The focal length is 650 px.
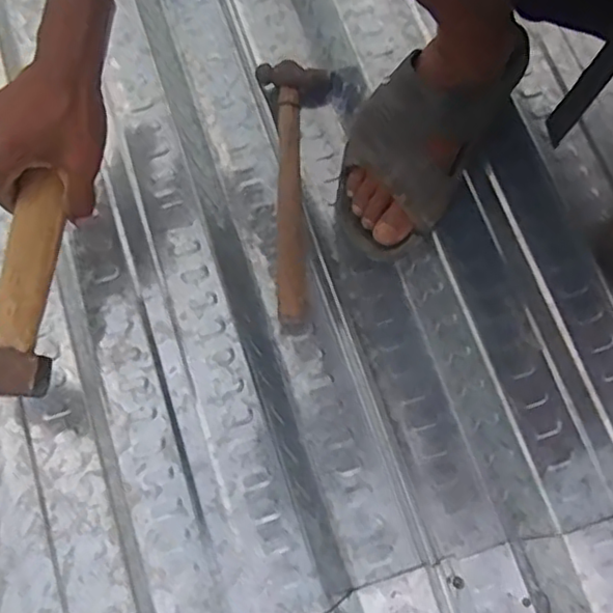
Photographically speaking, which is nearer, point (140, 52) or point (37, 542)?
point (37, 542)

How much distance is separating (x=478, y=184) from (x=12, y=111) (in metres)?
0.398

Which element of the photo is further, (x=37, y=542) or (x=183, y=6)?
(x=183, y=6)

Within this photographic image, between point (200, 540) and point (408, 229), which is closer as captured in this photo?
point (200, 540)

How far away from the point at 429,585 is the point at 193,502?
8.32 inches

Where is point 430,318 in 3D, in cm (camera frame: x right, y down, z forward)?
(11.6, 1.2, 61.2)

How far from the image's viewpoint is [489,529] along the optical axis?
1.870 feet

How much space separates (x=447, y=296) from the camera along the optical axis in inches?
23.43

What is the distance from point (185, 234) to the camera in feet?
1.914

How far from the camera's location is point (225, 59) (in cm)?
69.5

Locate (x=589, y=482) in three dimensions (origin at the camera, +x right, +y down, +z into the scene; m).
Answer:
(0.231, 0.144, 0.541)

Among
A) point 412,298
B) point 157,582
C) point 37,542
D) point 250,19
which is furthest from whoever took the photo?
point 250,19

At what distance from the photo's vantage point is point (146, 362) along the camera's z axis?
54.9 centimetres

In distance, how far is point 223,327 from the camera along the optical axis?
55.9 centimetres

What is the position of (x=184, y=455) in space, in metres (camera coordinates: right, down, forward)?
(-0.100, 0.122, 0.530)

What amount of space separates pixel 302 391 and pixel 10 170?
0.304 meters

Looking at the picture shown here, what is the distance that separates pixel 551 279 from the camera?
1.941ft

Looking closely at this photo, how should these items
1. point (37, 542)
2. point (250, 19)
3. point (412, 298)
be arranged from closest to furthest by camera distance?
1. point (37, 542)
2. point (412, 298)
3. point (250, 19)

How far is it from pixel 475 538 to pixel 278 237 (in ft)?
1.064

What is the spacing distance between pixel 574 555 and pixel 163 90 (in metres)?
0.548

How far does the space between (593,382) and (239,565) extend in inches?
13.18

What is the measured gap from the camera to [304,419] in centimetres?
59.0

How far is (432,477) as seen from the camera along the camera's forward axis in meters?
0.585
